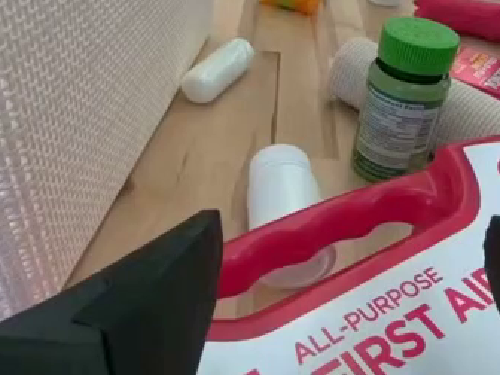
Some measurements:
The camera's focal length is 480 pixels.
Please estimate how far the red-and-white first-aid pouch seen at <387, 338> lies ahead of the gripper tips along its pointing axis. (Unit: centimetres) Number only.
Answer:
1.8
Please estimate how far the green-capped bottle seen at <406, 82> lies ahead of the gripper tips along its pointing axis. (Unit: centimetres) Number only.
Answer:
22.0
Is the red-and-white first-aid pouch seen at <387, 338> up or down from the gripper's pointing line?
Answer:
down
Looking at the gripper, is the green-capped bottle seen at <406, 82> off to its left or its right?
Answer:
right
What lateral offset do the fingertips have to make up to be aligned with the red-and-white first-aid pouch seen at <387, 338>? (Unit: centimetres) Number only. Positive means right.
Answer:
+1.3
